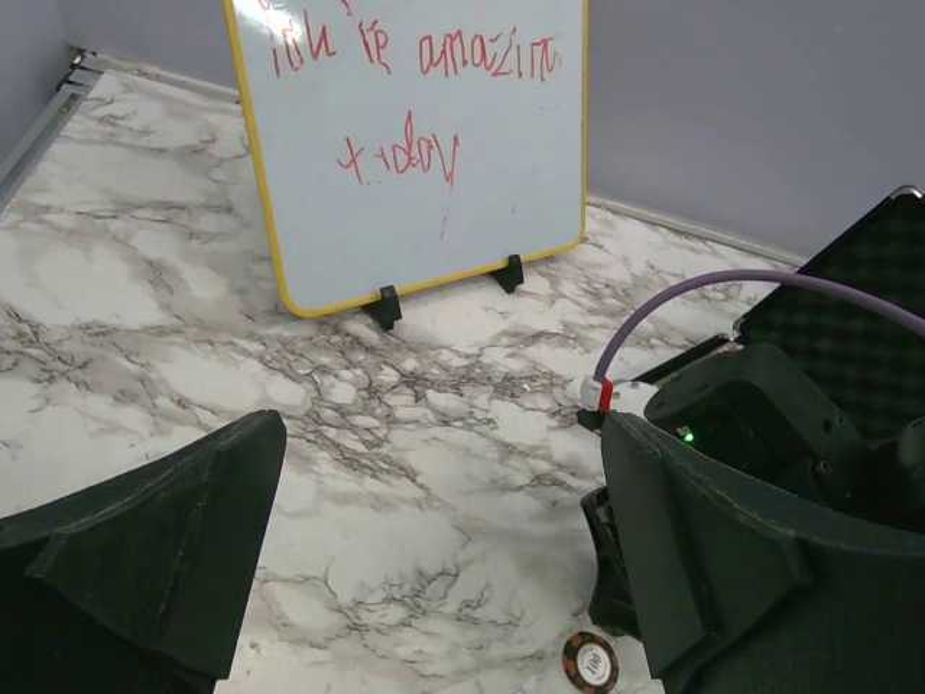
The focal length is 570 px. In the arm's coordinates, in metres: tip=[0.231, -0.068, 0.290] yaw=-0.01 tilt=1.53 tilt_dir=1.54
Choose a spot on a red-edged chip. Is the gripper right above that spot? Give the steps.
Red-edged chip: at (588, 658)
Spot straight below the gripper: (315, 636)
Offset right in the picture ≈ 0.196 m
Offset up in the picture ≈ -0.004 m
Picture right, in the arm's axes = (cos(yaw), sin(yaw)) = (cos(-0.01), sin(-0.01)) = (1.000, -0.010)
Picture up, in the arm's axes = (-sin(yaw), cos(yaw)) = (0.010, 1.000)
Move = offset right · picture right + offset up · picture up = 0.196 · (1.000, -0.010) + (-0.004) · (0.010, 1.000) = (0.196, -0.006) m
Goal = tip + move = (0.231, -0.068) + (0.196, -0.006) = (0.427, -0.074) m
Distance to move = √(0.196² + (-0.006)²) = 0.196 m
Lined up (within 0.02 m)? 0.196 ≥ 0.02, so no
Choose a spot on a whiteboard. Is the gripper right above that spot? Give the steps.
Whiteboard: at (415, 126)
Spot straight below the gripper: (315, 636)
Offset right in the picture ≈ 0.009 m
Offset up in the picture ≈ 0.370 m
Picture right, in the arm's axes = (cos(yaw), sin(yaw)) = (cos(-0.01), sin(-0.01)) = (1.000, -0.010)
Picture up, in the arm's axes = (-sin(yaw), cos(yaw)) = (0.010, 1.000)
Move = offset right · picture right + offset up · picture up = 0.009 · (1.000, -0.010) + 0.370 · (0.010, 1.000) = (0.013, 0.370) m
Goal = tip + move = (0.231, -0.068) + (0.013, 0.370) = (0.244, 0.302) m
Distance to move = √(0.013² + 0.370²) = 0.370 m
Lined up (within 0.02 m)? 0.370 ≥ 0.02, so no
